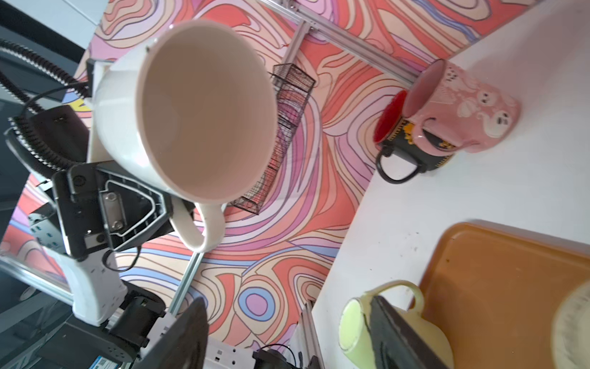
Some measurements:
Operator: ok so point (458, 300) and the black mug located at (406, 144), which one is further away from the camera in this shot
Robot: The black mug located at (406, 144)
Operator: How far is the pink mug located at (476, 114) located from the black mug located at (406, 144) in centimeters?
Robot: Roughly 12.0 cm
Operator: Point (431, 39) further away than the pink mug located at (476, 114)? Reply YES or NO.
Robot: YES
